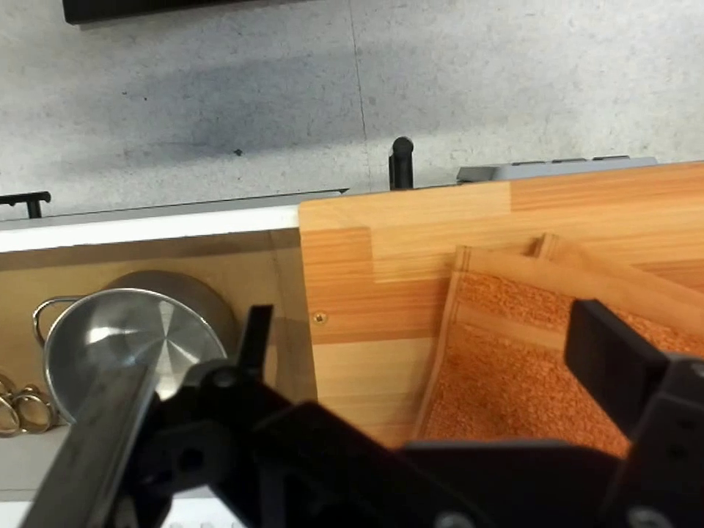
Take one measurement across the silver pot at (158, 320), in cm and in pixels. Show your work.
True size ≈ 12.2 cm
Edges: (43, 364), (232, 313)
Apparent size = √((232 − 43)² + (364 − 313)²) = 196 px
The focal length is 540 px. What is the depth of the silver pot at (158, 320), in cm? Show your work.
Distance = focal length × true size / apparent size = 540 × 12.2 / 196 = 33.6 cm
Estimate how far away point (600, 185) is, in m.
0.26
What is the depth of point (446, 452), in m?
0.09
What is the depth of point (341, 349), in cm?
28.8
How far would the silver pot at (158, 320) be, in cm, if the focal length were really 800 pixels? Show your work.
Distance = focal length × true size / apparent size = 800 × 12.2 / 196 = 49.8 cm
